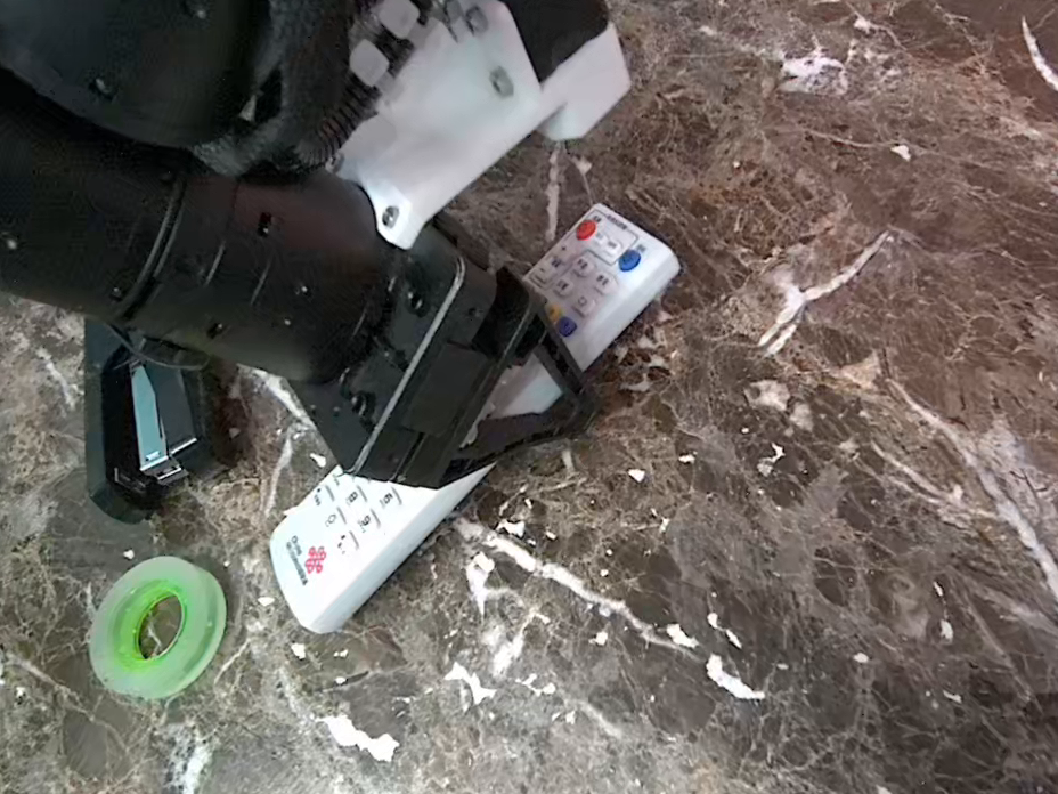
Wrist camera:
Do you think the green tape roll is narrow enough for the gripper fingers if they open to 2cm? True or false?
False
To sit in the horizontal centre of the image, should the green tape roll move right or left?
Right
